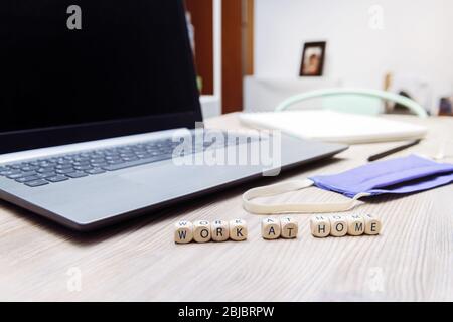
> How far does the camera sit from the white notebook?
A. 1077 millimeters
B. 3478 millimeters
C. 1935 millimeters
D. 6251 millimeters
A.
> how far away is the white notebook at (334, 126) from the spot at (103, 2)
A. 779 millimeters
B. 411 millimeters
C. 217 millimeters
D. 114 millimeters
B.
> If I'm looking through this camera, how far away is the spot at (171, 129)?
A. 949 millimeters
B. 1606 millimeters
A.
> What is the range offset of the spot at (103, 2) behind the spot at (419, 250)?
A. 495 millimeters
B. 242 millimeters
B.
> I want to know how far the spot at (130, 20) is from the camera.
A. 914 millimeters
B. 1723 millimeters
A.
